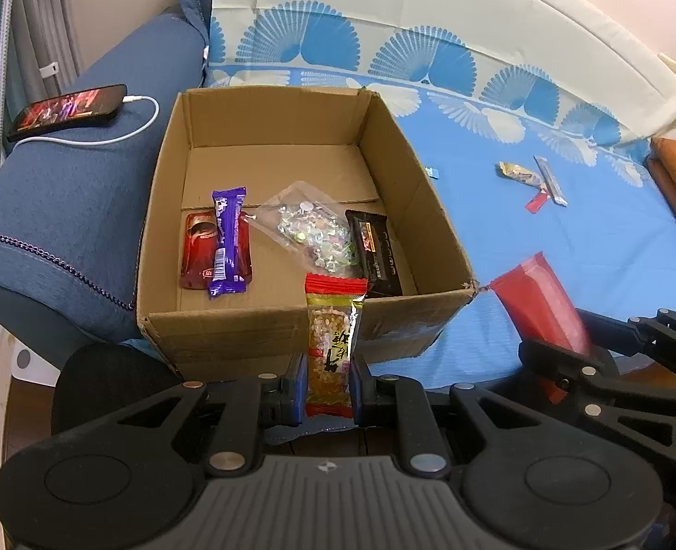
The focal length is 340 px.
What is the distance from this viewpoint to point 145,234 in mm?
255

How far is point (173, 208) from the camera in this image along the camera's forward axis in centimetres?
35.5

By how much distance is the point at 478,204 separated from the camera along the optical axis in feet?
1.815

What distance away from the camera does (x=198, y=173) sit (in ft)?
1.446

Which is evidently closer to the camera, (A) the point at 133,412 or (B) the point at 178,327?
(A) the point at 133,412

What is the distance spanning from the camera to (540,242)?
1.741ft

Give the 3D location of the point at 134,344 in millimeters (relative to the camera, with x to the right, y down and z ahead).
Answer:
(-219, 74, 318)

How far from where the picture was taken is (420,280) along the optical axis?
38.6 cm

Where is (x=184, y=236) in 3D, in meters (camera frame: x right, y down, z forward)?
(-0.185, -0.047, 0.382)

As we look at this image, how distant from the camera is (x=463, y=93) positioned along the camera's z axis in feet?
2.450

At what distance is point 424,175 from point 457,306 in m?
0.153

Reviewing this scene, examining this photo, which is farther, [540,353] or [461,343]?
[461,343]

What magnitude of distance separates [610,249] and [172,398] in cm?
80.3

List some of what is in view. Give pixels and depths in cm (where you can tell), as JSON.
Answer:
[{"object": "charging phone", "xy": [68, 109], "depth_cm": 27.6}, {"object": "clear candy bag", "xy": [311, 224]}, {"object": "gold-and-red snack bar", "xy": [332, 344], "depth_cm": 15.3}, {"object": "yellow wrapper", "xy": [520, 173], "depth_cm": 60.8}, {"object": "small red sachet", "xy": [536, 201], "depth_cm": 59.3}, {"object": "purple bar", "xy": [229, 242], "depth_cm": 34.2}]

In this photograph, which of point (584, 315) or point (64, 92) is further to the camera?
point (64, 92)

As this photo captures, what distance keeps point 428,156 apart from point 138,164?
49.3cm

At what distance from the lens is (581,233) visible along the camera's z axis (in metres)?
0.570

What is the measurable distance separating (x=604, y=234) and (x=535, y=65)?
0.482 metres
